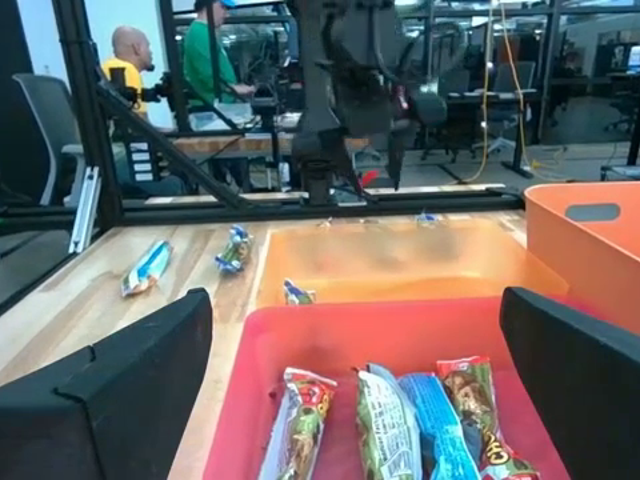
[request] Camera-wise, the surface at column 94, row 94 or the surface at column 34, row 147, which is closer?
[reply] The surface at column 94, row 94
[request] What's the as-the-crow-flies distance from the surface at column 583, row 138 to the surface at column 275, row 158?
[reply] 364.1 centimeters
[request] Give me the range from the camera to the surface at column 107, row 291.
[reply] 52.6 centimeters
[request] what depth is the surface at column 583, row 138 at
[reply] 405.7 centimeters
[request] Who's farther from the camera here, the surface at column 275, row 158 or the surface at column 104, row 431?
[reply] The surface at column 275, row 158
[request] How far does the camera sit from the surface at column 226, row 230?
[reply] 71.0 centimeters
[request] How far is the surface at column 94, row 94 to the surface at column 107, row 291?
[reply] 33.0 centimeters
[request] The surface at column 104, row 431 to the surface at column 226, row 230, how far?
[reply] 66.0 centimeters
